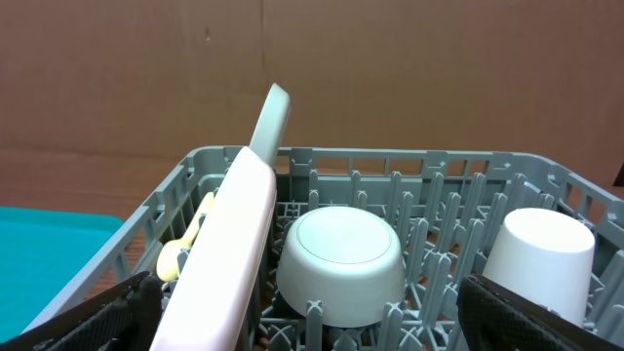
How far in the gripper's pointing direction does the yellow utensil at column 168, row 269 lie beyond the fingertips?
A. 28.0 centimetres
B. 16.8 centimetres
B
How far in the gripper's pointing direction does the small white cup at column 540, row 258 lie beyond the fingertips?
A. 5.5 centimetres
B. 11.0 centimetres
B
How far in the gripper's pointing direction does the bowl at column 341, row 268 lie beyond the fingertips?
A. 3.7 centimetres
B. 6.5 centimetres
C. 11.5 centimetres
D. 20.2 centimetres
C
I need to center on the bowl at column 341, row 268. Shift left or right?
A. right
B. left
A
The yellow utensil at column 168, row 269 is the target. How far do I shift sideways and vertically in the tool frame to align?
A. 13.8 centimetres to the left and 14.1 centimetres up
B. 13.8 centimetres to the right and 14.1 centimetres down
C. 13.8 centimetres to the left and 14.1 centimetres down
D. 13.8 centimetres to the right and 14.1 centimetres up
C
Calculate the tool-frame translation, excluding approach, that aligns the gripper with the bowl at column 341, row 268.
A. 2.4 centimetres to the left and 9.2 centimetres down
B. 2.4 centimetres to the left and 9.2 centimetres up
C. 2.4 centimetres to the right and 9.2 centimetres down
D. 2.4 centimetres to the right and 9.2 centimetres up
C
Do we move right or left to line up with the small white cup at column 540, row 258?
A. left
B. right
B
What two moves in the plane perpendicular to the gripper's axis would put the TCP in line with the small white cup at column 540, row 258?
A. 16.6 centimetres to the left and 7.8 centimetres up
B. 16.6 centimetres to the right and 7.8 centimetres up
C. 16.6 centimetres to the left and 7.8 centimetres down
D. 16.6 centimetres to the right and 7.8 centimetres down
D
